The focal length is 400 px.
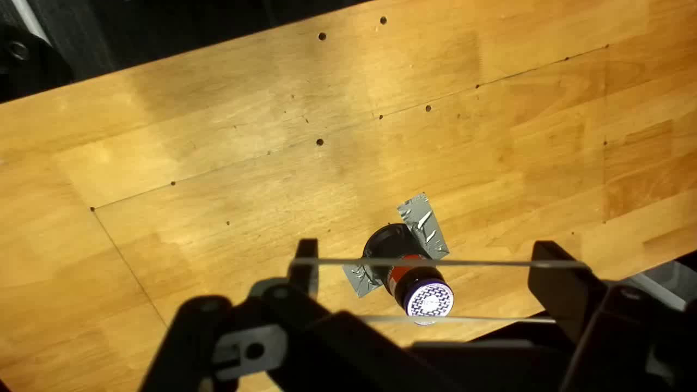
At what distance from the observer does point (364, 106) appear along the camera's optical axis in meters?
0.531

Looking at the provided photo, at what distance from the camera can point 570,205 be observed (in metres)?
0.676

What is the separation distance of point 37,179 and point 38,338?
0.780 feet

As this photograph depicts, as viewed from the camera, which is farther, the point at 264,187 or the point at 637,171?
the point at 637,171

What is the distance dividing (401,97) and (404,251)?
21.6 centimetres

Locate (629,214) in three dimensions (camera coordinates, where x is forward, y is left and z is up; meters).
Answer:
(0.716, -0.501, -0.030)

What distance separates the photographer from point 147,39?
1.160 m

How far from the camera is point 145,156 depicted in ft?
1.619

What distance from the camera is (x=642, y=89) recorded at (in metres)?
0.619

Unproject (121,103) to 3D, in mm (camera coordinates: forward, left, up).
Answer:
(466, 266, 111)

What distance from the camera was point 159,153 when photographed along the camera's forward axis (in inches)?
19.53

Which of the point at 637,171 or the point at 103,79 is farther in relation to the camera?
the point at 637,171

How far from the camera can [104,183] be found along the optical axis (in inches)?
19.47

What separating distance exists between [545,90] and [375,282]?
1.264 ft

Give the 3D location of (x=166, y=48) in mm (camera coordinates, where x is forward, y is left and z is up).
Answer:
(1177, 537, 440)

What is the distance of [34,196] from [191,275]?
0.689 feet

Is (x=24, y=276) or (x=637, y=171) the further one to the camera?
(x=637, y=171)

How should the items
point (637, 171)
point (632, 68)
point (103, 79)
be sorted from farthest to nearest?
1. point (637, 171)
2. point (632, 68)
3. point (103, 79)

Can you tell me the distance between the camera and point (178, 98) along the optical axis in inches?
18.80

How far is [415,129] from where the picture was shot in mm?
560

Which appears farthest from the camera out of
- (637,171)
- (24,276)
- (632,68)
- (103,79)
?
(637,171)

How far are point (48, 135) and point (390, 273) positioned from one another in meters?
0.454

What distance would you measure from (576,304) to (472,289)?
0.603 m
